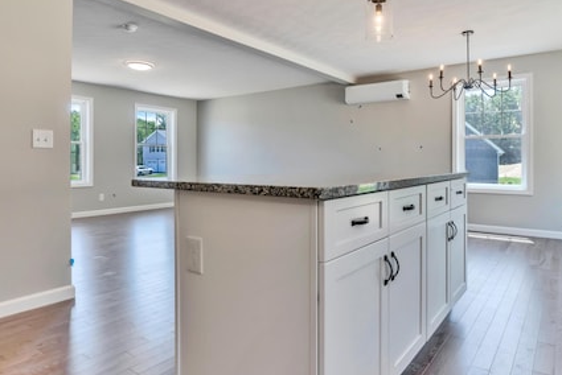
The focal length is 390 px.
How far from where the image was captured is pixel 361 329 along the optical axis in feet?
4.49

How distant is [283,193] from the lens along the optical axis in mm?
1148

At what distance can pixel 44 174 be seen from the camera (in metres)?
2.66

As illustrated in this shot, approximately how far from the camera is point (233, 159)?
821 cm

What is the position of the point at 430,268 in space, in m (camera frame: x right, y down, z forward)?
(0.78, 0.42, 2.04)

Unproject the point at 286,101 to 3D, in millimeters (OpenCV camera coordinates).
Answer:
(110, -1650, 7289)

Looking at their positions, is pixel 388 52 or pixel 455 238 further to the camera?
pixel 388 52

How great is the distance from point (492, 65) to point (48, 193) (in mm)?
5330

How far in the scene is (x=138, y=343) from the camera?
2218 mm

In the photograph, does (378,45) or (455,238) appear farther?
(378,45)

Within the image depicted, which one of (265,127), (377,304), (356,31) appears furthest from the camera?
(265,127)

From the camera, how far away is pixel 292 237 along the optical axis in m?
1.17

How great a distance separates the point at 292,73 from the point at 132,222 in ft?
11.2

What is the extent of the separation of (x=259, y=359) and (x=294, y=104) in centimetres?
627

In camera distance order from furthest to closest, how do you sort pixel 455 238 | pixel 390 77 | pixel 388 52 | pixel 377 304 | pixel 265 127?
pixel 265 127, pixel 390 77, pixel 388 52, pixel 455 238, pixel 377 304

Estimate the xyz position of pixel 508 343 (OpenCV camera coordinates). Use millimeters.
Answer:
(1256, 857, 2170)

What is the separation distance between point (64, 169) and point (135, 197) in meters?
5.06

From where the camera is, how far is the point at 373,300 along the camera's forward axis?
1.44 meters

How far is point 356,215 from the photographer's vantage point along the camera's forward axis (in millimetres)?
1313

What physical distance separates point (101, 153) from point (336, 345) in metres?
6.90

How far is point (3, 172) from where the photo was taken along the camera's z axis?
97.8 inches

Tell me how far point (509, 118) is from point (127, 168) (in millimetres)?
6516

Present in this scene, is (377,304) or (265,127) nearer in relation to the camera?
(377,304)
